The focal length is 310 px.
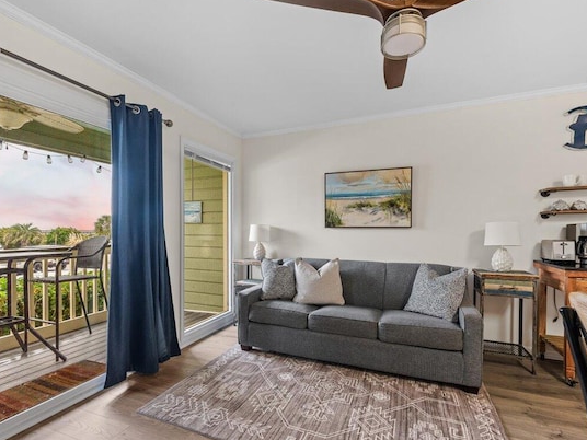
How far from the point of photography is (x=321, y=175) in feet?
13.1

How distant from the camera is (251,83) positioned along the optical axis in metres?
2.94

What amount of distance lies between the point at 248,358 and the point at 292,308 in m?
0.66

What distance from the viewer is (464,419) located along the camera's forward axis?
80.9 inches

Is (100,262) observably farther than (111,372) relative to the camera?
Yes

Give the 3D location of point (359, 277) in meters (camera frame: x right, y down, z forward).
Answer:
(0.73, 0.63, 3.37)

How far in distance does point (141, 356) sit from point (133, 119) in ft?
6.64

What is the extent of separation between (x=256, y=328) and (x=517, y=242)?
103 inches

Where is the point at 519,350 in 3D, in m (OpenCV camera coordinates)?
(2.22, 1.28, 3.01)

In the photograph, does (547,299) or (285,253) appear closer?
(547,299)

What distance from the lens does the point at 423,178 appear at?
350cm

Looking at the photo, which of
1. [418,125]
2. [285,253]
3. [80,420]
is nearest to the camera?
[80,420]

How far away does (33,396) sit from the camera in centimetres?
223

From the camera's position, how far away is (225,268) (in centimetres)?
440

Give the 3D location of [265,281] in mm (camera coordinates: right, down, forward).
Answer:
(-300, 666, 3334)

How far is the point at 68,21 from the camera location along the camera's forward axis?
207 centimetres

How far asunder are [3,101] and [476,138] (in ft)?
13.2

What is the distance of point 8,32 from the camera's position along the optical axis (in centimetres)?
195

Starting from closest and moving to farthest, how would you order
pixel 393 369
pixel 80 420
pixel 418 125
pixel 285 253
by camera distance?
pixel 80 420
pixel 393 369
pixel 418 125
pixel 285 253

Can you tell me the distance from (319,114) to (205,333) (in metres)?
2.93

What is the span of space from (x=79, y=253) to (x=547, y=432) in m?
3.83

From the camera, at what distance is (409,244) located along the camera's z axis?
11.6 feet

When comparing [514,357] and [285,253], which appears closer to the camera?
[514,357]
